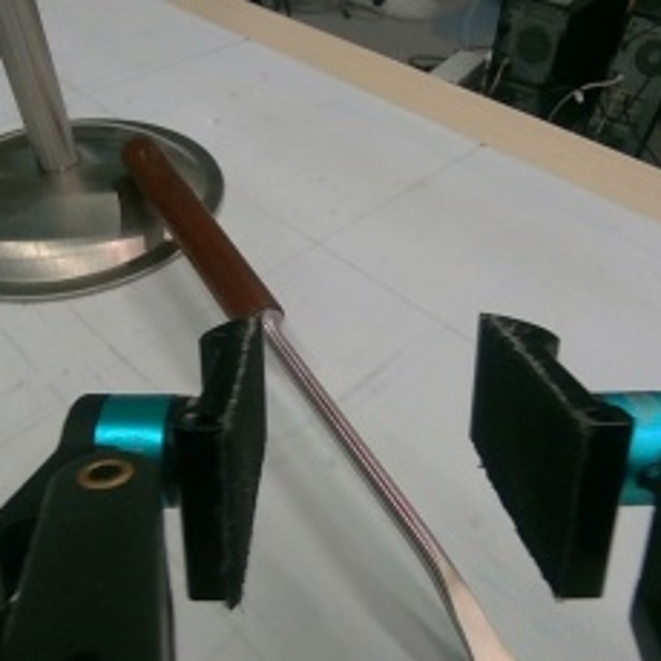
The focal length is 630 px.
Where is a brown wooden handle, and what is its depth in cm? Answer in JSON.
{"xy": [242, 294], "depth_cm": 20.5}
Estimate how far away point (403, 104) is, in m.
0.372
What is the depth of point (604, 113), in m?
1.538
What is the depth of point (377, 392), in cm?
22.0
